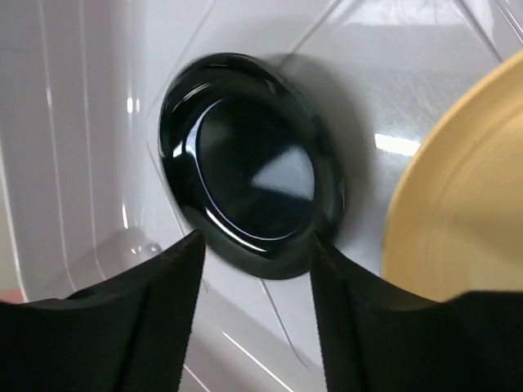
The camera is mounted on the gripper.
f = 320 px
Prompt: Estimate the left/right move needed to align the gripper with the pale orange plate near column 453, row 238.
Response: 9 cm right.

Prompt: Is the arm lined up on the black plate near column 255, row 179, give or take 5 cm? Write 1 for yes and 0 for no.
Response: 1

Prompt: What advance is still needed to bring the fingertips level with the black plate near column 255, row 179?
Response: 6 cm.

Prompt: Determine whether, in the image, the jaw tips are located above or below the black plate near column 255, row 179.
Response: Below.

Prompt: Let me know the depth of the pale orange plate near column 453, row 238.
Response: 14 cm.

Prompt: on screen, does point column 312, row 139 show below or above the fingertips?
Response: Above.

